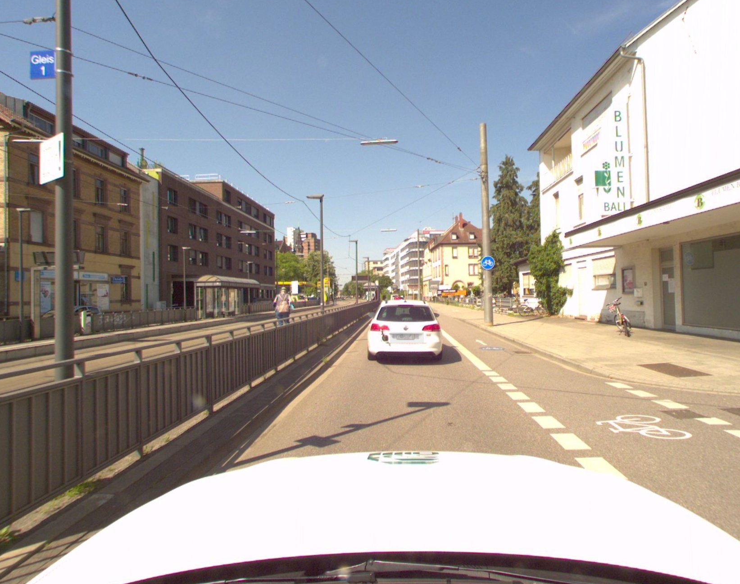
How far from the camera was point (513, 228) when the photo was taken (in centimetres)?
4415

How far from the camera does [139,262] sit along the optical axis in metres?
41.0

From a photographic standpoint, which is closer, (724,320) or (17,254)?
(724,320)

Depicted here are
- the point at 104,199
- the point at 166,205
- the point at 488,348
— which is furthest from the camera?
the point at 166,205

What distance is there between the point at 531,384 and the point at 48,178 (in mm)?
6931

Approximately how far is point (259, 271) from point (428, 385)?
7019 cm

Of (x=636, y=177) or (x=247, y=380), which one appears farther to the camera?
(x=636, y=177)

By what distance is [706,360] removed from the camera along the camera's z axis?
8.38 m

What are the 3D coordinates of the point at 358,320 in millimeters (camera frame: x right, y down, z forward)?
(-564, 1631, 25633)

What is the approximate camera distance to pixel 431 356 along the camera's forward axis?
916 cm

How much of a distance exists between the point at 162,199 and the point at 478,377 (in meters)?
44.1

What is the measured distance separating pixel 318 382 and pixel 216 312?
89.1ft

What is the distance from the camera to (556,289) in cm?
2281

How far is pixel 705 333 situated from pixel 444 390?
9.56 metres

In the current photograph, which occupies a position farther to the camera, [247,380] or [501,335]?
[501,335]

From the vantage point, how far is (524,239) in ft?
145

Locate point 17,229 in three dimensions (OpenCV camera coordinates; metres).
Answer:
(-21.57, -3.84, 28.31)

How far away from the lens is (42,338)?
17494 millimetres

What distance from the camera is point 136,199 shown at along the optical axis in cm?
4066

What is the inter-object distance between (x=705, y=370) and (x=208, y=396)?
8284mm

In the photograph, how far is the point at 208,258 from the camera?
180ft

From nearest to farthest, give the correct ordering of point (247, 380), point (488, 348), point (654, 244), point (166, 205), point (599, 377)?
point (247, 380), point (599, 377), point (488, 348), point (654, 244), point (166, 205)

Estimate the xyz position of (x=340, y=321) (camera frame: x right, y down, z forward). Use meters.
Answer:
(-1.10, 1.14, 17.21)
